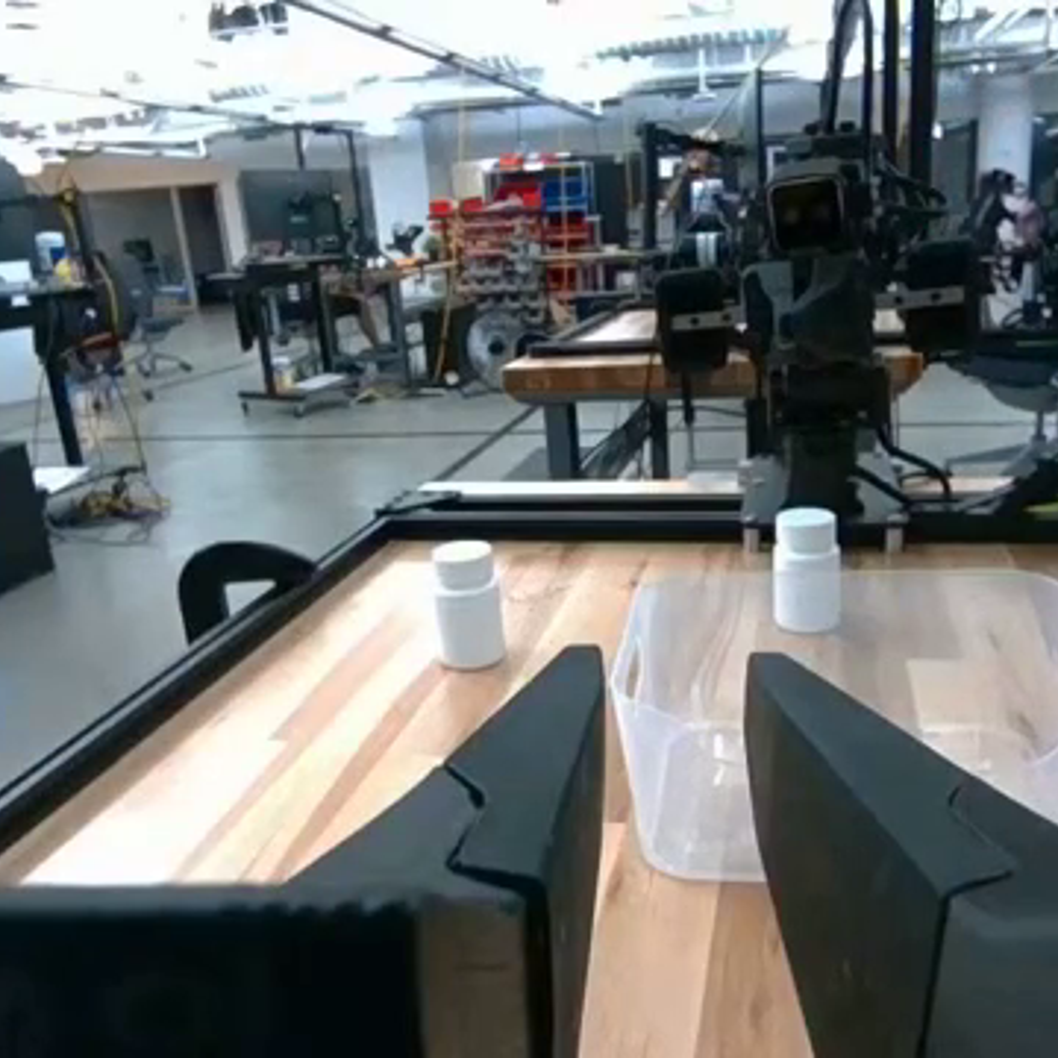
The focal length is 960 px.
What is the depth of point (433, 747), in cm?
51.7
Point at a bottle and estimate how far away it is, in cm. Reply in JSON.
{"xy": [465, 583], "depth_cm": 59.1}
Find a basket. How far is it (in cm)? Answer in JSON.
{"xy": [968, 650], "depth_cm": 53.8}
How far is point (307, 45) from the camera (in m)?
4.66
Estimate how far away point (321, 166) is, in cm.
488.2
